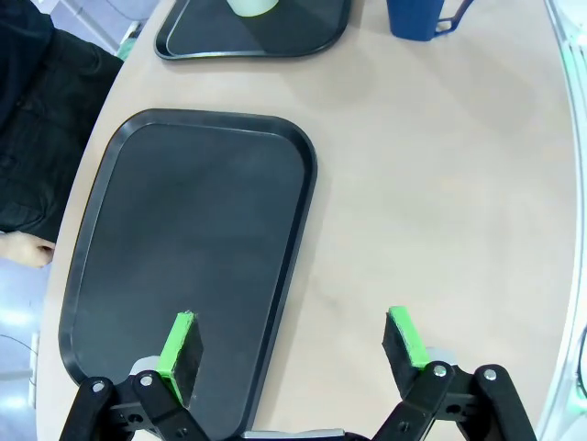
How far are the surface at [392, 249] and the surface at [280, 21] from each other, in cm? 30.5 cm
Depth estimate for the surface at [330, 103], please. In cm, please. 32.5 cm
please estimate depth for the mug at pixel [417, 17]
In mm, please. 282 mm
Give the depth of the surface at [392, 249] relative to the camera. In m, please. 0.284 m
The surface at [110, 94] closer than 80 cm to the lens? yes
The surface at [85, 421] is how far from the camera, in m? 0.070 m
